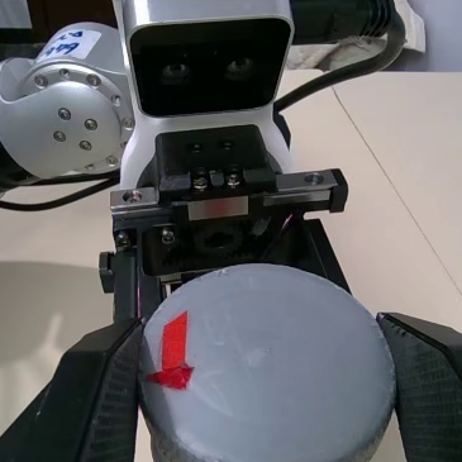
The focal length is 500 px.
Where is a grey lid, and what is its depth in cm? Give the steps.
Location: (279, 414)
Endpoints: (142, 383), (394, 383)
Span in the image = 394 - 142 = 252 px
Real span ≈ 4.5 cm
Depth = focal length * real span / span in the image = 500 * 4.5 / 252 = 8.9 cm
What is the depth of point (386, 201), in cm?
46.6
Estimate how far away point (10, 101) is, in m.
0.215
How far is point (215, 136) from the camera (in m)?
0.153
